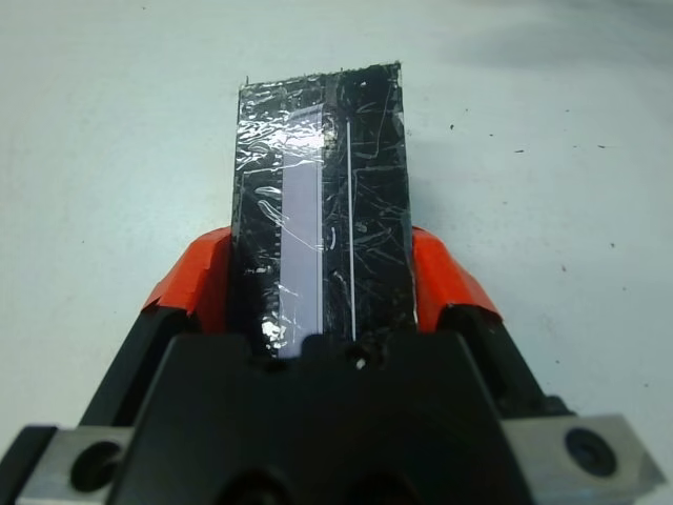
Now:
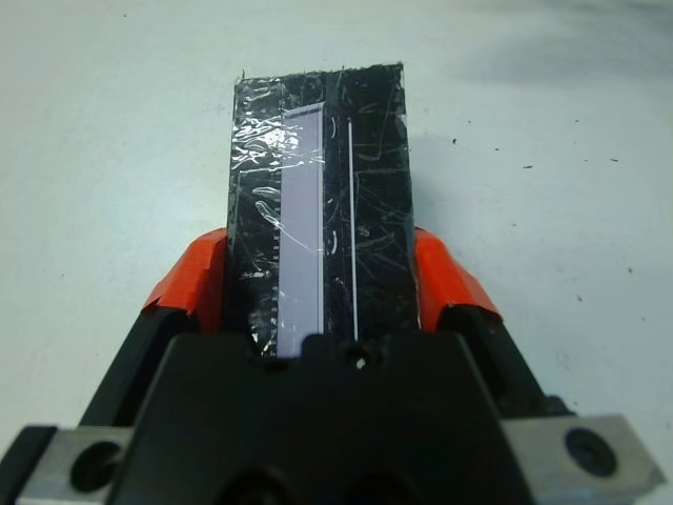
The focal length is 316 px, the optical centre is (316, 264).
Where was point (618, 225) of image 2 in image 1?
[614, 221]
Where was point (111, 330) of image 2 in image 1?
[121, 308]
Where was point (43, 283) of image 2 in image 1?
[58, 262]
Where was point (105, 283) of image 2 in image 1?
[117, 264]
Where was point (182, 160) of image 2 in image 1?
[193, 150]
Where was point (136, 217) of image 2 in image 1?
[147, 203]
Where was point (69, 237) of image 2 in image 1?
[84, 220]
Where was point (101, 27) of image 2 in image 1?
[119, 23]
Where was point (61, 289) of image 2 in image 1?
[75, 269]
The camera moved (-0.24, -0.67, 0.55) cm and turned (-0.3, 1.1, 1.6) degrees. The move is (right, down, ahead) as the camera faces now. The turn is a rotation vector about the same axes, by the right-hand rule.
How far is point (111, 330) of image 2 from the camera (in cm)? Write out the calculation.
Match in image 1: (121, 308)
Lens distortion: small
With the camera's turn undone = (121, 308) rotated by (0.3, -1.1, -1.6) degrees = (114, 312)
Parallax in y = 312 - 330 = -18 px
Pixels from centre = 312 - 264 = 48 px
Depth = (focal length * move down - pixels from centre * move ahead) / parallax = (316 * (-0.67) - 48 * 0.55) / (-18) = (-211.72 - 26.4) / (-18) = -238.12 / (-18) = 13.2 cm
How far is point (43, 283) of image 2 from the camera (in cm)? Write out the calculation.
Match in image 1: (58, 262)
Lens distortion: small
With the camera's turn undone = (58, 262) rotated by (0.3, -1.1, -1.6) degrees = (48, 268)
Parallax in y = 268 - 283 = -15 px
Pixels from centre = 268 - 264 = 4 px
Depth = (focal length * move down - pixels from centre * move ahead) / parallax = (316 * (-0.67) - 4 * 0.55) / (-15) = (-211.72 - 2.2) / (-15) = -213.92 / (-15) = 14.3 cm
